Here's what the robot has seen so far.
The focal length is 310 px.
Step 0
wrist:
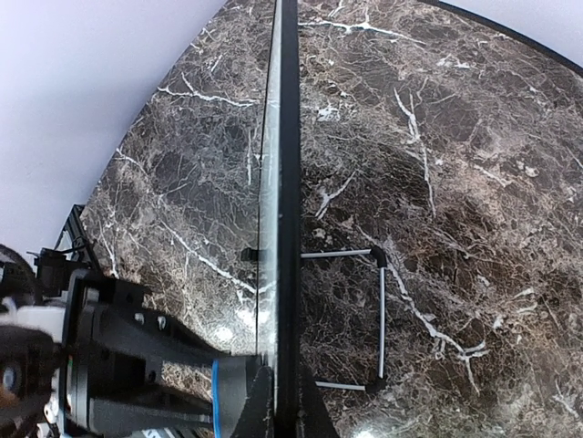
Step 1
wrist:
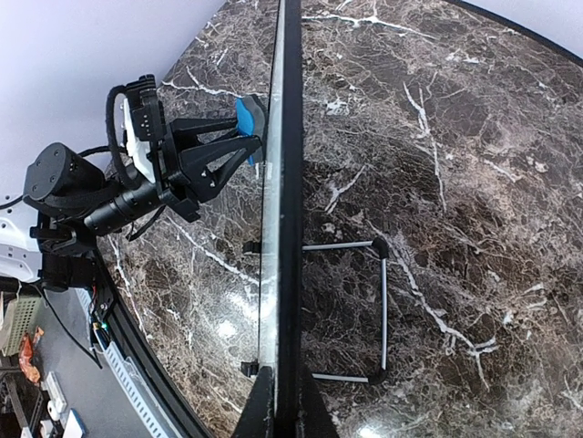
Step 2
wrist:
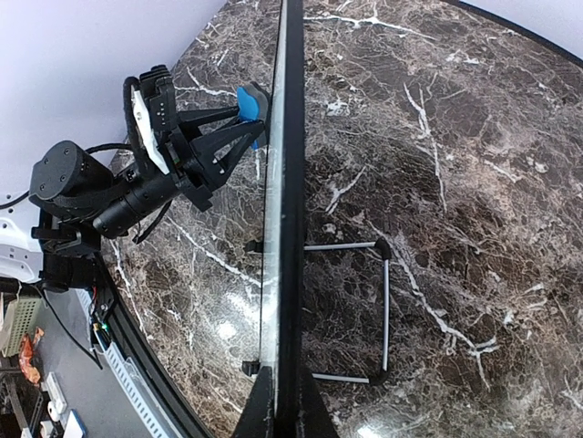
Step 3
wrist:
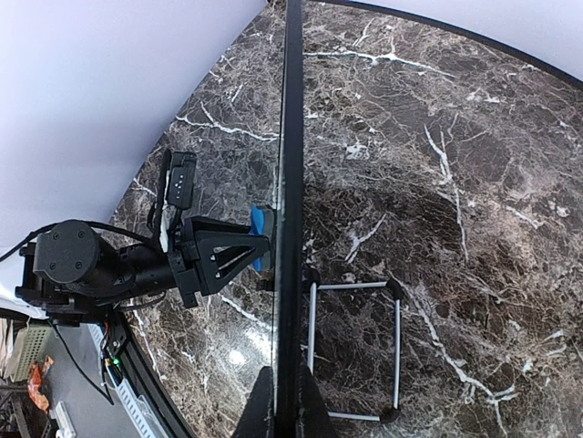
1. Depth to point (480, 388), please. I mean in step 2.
24.3 centimetres from the camera.
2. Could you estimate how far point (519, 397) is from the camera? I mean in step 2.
It's 22.0 centimetres away.
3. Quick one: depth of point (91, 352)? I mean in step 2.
Somewhere near 52.3 centimetres.
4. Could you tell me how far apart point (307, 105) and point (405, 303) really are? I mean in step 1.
Somewhere around 28.1 centimetres.
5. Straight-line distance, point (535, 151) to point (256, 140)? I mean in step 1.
I get 30.4 centimetres.
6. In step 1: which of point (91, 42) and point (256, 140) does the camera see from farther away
The more distant is point (91, 42).
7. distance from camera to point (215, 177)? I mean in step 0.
Approximately 45.3 centimetres.
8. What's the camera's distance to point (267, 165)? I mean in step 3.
About 44.6 centimetres from the camera.
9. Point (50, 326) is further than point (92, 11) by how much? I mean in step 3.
About 26.8 centimetres.
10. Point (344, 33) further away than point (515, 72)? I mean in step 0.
yes
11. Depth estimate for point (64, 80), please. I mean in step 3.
I'd estimate 44.6 centimetres.
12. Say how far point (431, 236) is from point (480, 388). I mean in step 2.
17.3 centimetres or so.
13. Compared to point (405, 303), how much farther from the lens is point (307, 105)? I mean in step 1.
The gap is 10.5 centimetres.
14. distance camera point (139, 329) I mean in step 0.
Estimated at 13.6 centimetres.
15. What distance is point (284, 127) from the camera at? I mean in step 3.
Its depth is about 8.9 centimetres.
